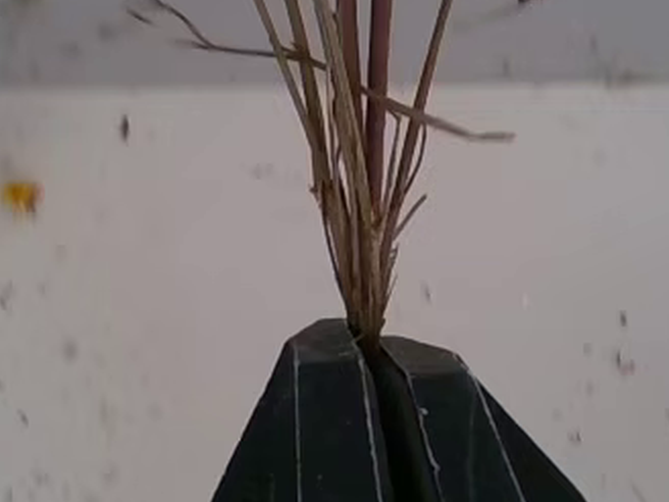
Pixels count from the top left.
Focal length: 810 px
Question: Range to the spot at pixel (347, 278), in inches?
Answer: Approximately 4.1 inches.

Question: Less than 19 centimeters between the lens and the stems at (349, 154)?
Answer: yes

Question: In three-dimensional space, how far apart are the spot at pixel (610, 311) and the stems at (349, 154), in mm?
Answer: Roughly 155 millimeters in a straight line.

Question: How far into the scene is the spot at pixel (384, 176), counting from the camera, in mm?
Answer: The depth is 103 millimeters.

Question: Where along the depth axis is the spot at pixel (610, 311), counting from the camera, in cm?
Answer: That's 23.0 centimeters.

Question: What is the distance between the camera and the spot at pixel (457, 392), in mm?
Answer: The depth is 77 millimeters.

